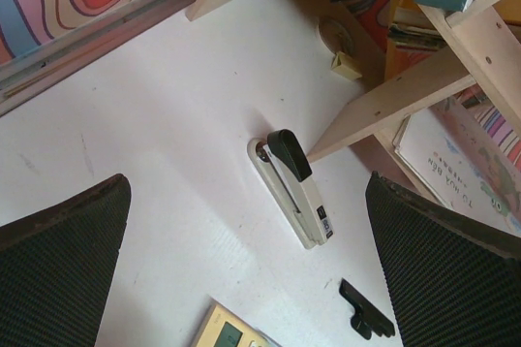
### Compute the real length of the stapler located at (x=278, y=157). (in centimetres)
14.2 cm

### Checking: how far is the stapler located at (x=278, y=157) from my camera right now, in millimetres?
448 mm

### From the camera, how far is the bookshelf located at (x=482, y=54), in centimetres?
35.7 cm

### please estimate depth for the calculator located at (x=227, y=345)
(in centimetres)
35.8 cm

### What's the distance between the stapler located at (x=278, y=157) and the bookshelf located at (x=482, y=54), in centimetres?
23.2 cm

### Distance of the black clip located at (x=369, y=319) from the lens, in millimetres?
476 mm

